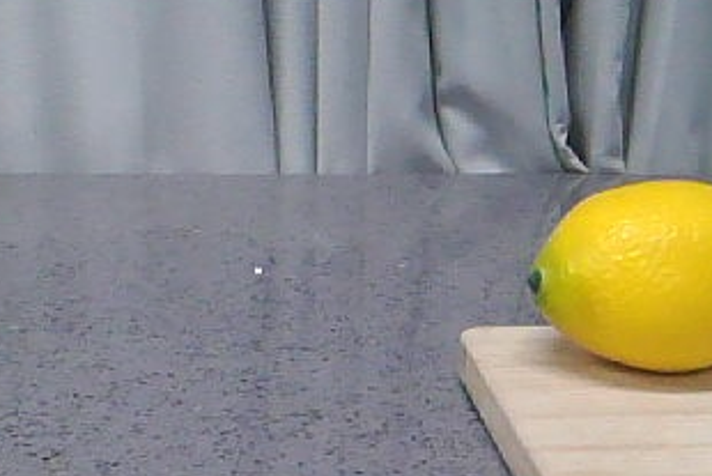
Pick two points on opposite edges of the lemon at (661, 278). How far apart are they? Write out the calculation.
Real span ≈ 6.4 cm
Endpoints: (632, 366), (693, 183)
Span in the image = √((693 - 632)² + (366 - 183)²) = 193 px
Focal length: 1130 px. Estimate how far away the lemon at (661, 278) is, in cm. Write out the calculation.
Depth = focal length × real span / span in the image = 1130 × 6.4 / 193 = 37.5 cm
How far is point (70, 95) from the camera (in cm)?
71.8
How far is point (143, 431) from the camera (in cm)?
38.0
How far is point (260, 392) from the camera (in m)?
0.412
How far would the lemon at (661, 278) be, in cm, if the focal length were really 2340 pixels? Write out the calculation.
Depth = focal length × real span / span in the image = 2340 × 6.4 / 193 = 77.6 cm
